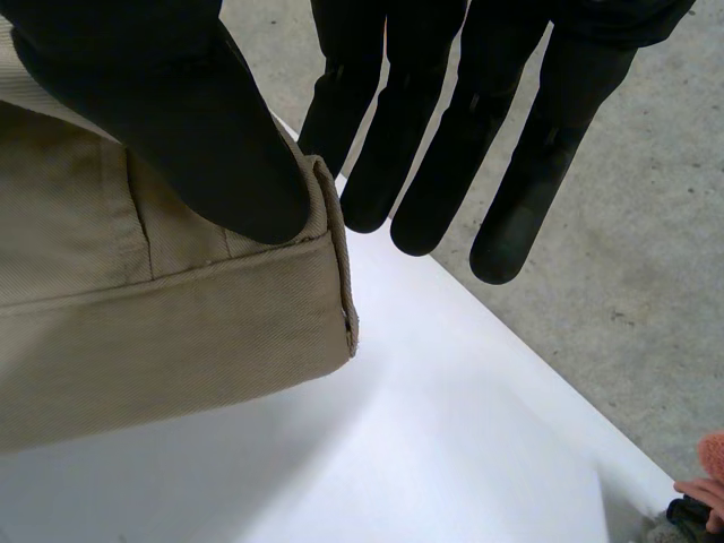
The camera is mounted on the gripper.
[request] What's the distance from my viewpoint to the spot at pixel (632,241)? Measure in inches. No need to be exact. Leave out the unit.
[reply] 21
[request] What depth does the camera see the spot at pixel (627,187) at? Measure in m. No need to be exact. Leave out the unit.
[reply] 0.52
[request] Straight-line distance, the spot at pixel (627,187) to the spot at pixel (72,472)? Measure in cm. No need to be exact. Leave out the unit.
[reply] 58
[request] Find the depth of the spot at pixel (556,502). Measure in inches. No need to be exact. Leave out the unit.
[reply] 13
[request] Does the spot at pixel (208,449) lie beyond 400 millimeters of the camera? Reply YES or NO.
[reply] NO
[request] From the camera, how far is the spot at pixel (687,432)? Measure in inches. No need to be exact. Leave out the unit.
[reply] 21
